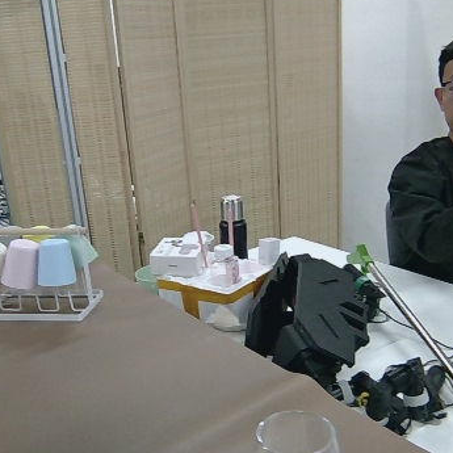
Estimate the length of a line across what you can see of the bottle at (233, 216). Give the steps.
Physical size ≈ 12.6 cm
Opposite edges: (233, 194), (233, 246)
Size in the image = 246 − 194 = 52 px
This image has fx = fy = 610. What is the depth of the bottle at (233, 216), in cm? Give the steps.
Depth = focal length × physical size / size in the image = 610 × 12.6 / 52 = 147.8 cm
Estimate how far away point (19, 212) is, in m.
1.995
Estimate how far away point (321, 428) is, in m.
0.503
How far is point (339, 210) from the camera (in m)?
2.851
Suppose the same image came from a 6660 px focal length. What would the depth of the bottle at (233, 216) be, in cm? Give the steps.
Depth = focal length × physical size / size in the image = 6660 × 12.6 / 52 = 1613.8 cm
